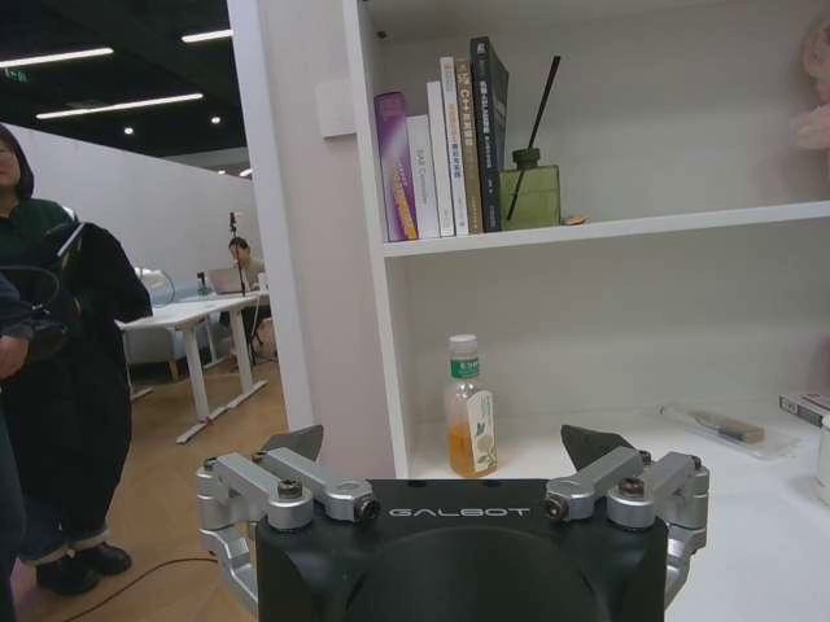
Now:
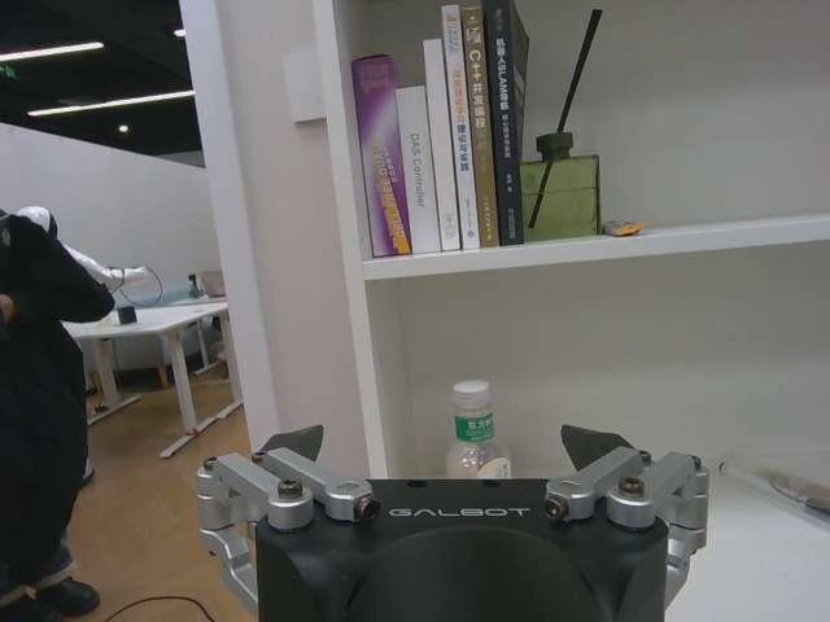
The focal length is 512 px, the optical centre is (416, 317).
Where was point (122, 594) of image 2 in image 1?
[151, 556]
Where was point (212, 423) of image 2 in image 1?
[222, 412]
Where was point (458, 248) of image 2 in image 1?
[453, 234]
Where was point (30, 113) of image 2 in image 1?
[39, 116]
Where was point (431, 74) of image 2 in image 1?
[432, 107]
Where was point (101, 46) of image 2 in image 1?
[111, 51]
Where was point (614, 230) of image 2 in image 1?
[569, 220]
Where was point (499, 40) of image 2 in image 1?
[482, 82]
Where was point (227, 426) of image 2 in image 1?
[237, 415]
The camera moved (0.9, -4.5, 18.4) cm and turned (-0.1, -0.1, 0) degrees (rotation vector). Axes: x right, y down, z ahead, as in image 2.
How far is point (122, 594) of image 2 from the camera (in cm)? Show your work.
Match in image 1: (151, 556)
Lens distortion: small
Corrected for the turn = (151, 556) rotated by (0.1, 0.1, 0) degrees = (152, 555)
Disparity in y = 555 − 594 = -39 px
Pixels from centre = 555 − 317 = 238 px
Depth = (focal length × move down − pixels from centre × move ahead) ÷ disparity = (512 × (-4.5) − 238 × 18.4) ÷ (-39) = (-2304 − 4379.2) ÷ (-39) = -6683.2 ÷ (-39) = 171.4 cm
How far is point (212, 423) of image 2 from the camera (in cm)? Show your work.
Match in image 1: (222, 412)
Lens distortion: small
Corrected for the turn = (222, 412) rotated by (0.1, 0.1, 0) degrees = (223, 411)
Disparity in y = 411 − 423 = -12 px
Pixels from centre = 411 − 317 = 94 px
Depth = (focal length × move down − pixels from centre × move ahead) ÷ disparity = (512 × (-4.5) − 94 × 18.4) ÷ (-12) = (-2304 − 1729.6) ÷ (-12) = -4033.6 ÷ (-12) = 336.1 cm
